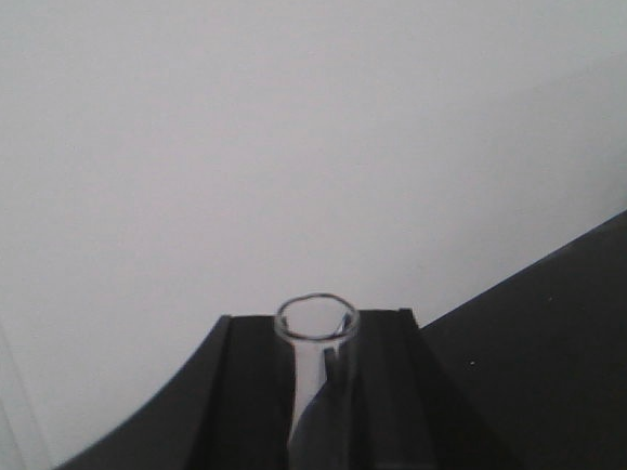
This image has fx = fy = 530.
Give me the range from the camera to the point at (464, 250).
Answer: About 105.9 cm.
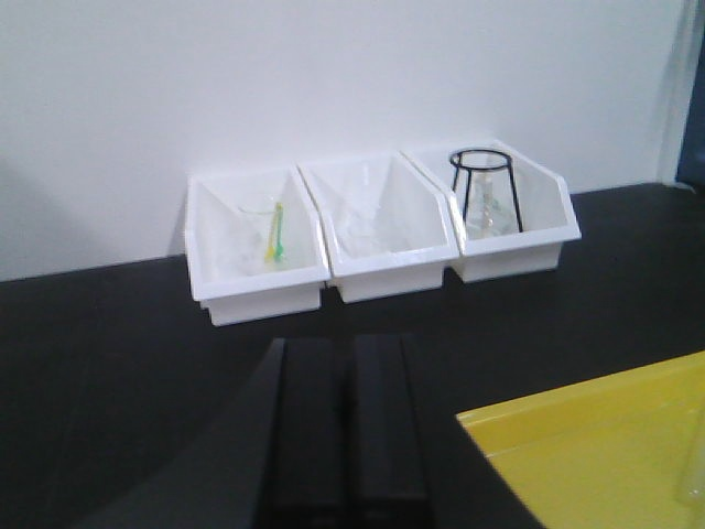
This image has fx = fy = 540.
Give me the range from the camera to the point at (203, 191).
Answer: About 75.7 cm.
